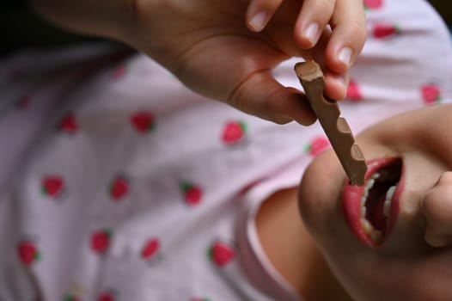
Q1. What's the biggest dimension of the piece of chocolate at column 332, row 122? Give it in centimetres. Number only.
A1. 6.3

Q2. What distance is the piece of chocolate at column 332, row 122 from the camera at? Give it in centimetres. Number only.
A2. 41.3

